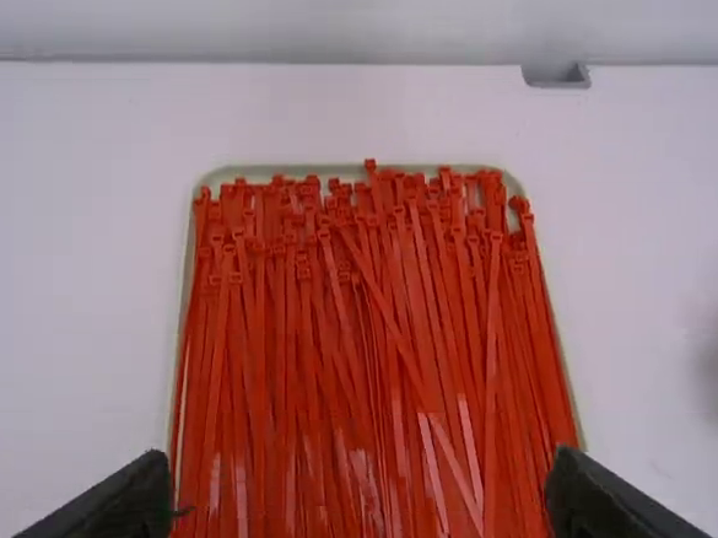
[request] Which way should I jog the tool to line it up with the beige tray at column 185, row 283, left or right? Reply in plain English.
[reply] Left, no doubt.
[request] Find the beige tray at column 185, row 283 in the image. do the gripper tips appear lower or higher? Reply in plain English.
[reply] In the image, the gripper tips appear lower than the beige tray at column 185, row 283.
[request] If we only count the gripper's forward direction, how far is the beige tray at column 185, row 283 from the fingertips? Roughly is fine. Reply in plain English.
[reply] That'd be 24 cm.
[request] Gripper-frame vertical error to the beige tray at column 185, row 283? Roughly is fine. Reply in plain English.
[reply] Move the gripper 7 cm down.
